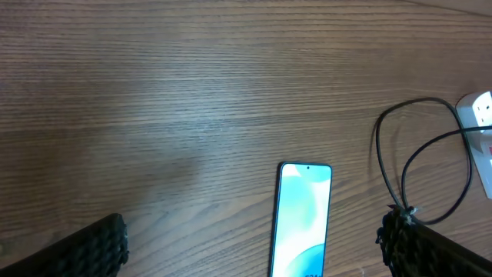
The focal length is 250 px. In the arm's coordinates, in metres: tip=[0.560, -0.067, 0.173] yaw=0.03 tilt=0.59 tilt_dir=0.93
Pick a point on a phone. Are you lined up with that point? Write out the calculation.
Phone: at (300, 230)
Spot straight below the gripper: (179, 170)
Gap right in the image ≈ 0.143 m
Gap up in the image ≈ -0.078 m
Image right, in the arm's axes = (cos(yaw), sin(yaw)) = (cos(0.03), sin(0.03)) = (1.000, 0.030)
Image up, in the arm's axes = (-sin(yaw), cos(yaw)) = (-0.030, 1.000)
Move = gap right * image right + gap up * image up = 0.143 * (1.000, 0.030) + (-0.078) * (-0.030, 1.000) = (0.145, -0.074) m
Target = tip + move = (0.560, -0.067) + (0.145, -0.074) = (0.705, -0.141) m
Length of the move = sqrt(0.145^2 + (-0.074)^2) = 0.163 m
Lined up (within 0.02 m)? 0.163 >= 0.02, so no
